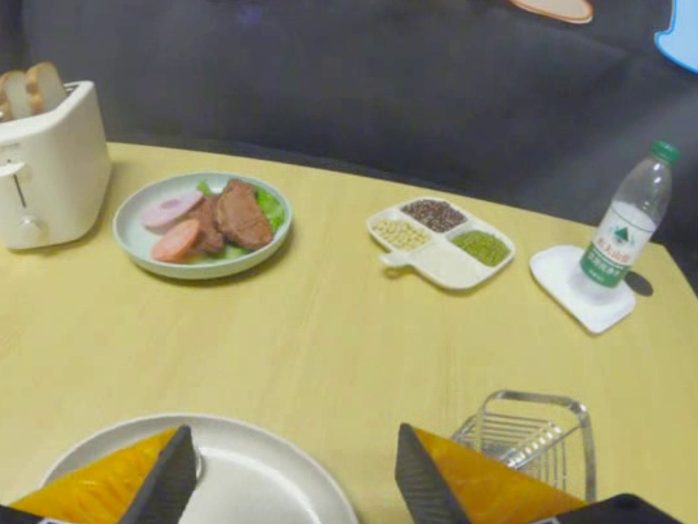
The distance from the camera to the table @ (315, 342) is 14.4 in.
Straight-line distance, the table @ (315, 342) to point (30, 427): 10.3 in.
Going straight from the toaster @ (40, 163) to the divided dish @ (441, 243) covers 18.5 in.
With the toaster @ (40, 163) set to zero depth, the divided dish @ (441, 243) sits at 6.2 in.
